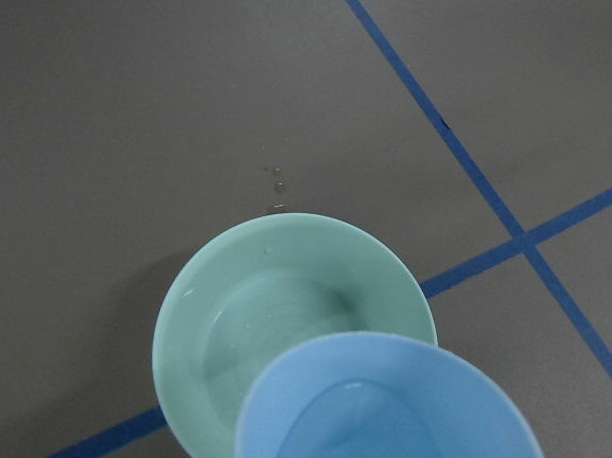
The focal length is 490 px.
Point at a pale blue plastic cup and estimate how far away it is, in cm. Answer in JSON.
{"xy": [364, 403], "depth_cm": 16.2}
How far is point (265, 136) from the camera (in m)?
0.303
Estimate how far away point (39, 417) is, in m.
0.219
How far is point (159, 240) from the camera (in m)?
0.264
